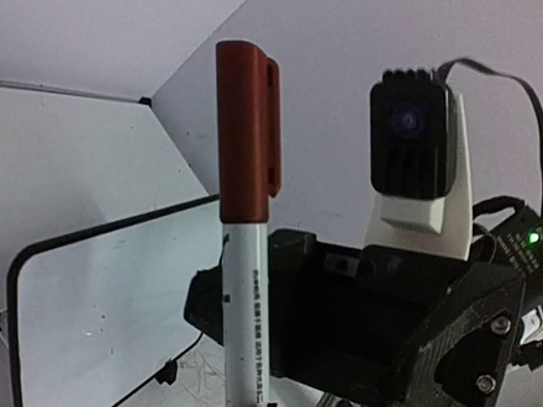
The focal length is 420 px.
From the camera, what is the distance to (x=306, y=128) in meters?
0.807

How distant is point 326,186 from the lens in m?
0.799

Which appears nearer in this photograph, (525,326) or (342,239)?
(525,326)

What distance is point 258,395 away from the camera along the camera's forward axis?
87 mm

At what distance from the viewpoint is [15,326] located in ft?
0.726

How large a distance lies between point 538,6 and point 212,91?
68.5cm

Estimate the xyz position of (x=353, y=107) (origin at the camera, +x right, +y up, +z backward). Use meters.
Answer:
(0.155, 0.180, -0.771)

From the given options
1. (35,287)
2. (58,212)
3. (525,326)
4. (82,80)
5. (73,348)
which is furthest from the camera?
(82,80)

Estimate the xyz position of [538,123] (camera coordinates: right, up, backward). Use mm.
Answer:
(474, 143, -635)

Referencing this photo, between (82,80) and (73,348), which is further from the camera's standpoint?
(82,80)

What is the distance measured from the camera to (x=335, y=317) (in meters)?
0.187

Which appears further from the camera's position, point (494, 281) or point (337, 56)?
point (337, 56)

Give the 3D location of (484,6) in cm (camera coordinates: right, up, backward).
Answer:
(39.4, 36.2, -65.0)

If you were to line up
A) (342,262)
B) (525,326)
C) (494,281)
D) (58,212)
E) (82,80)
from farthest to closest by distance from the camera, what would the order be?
(82,80), (58,212), (525,326), (342,262), (494,281)

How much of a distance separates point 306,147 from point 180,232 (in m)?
0.471

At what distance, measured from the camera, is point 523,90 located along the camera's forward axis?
0.641 m

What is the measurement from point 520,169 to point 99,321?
27.30 inches

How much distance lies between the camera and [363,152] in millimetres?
766

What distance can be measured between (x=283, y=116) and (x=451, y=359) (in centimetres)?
72.7

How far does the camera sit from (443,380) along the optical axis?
13.1 centimetres

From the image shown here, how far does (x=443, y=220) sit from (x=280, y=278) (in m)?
0.076

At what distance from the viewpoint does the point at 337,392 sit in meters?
0.169

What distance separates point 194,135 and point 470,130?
56.6 centimetres
